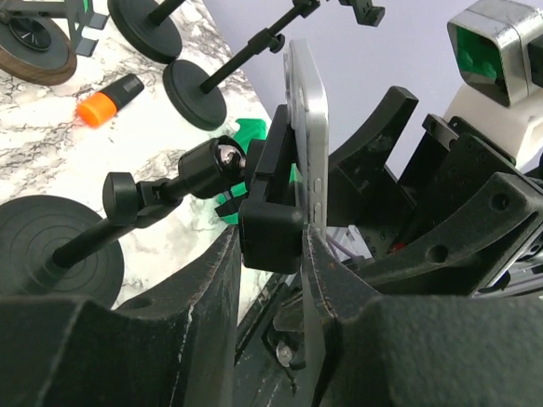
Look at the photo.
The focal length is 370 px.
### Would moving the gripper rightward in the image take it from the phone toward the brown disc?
no

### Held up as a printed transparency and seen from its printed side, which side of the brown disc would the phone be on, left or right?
right

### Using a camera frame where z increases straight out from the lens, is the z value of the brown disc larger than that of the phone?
yes

